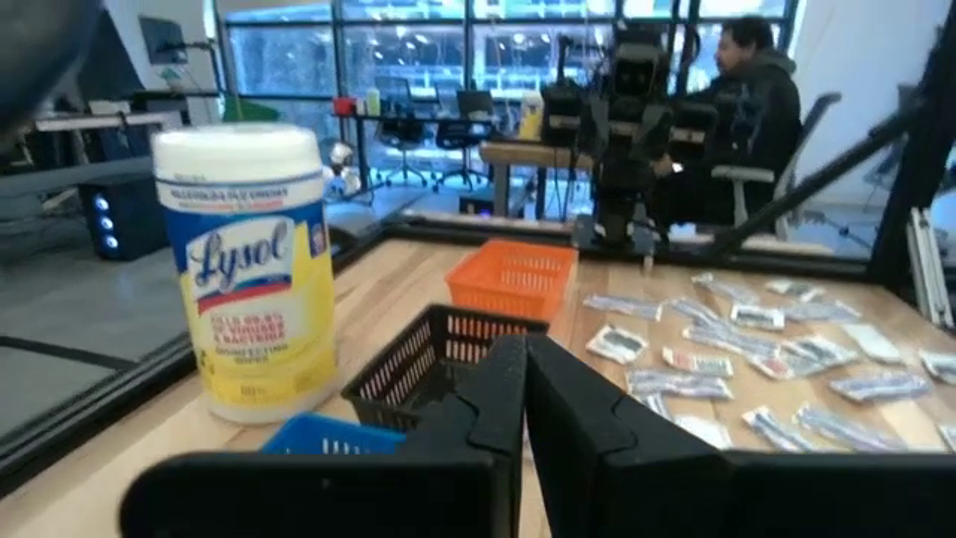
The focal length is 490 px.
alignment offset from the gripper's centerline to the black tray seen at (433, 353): 56 millimeters to the left and 170 millimeters down
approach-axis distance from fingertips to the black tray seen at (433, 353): 305 millimeters
